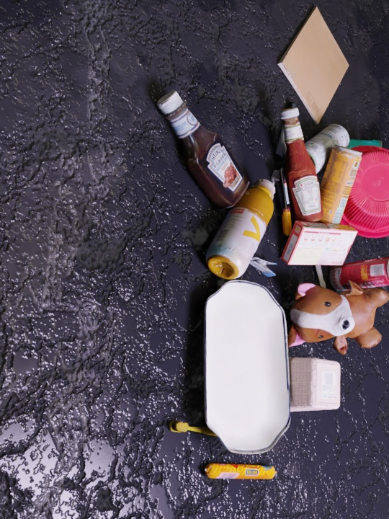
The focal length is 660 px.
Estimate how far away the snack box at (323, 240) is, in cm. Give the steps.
Edge pixels: (286, 242), (351, 247)
True size across the line of sight ~ 11.9 cm
Size in pixels = sqrt((351 - 286)**2 + (247 - 242)**2) = 65 px
Distance = focal length * true size / size in pixels = 660 * 11.9 / 65 = 120.8 cm
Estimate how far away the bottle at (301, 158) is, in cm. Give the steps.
Edge pixels: (286, 108), (312, 221)
True size across the line of sight ~ 20.9 cm
Size in pixels = sqrt((312 - 286)**2 + (221 - 108)**2) = 116 px
Distance = focal length * true size / size in pixels = 660 * 20.9 / 116 = 118.9 cm
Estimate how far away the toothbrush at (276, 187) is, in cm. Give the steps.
Edge pixels: (259, 179), (278, 244)
True size across the line of sight ~ 12.0 cm
Size in pixels = sqrt((278 - 259)**2 + (244 - 179)**2) = 68 px
Distance = focal length * true size / size in pixels = 660 * 12.0 / 68 = 116.5 cm
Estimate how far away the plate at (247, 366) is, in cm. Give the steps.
Edge pixels: (244, 280), (248, 453)
True size across the line of sight ~ 26.9 cm
Size in pixels = sqrt((248 - 244)**2 + (453 - 280)**2) = 173 px
Distance = focal length * true size / size in pixels = 660 * 26.9 / 173 = 102.6 cm
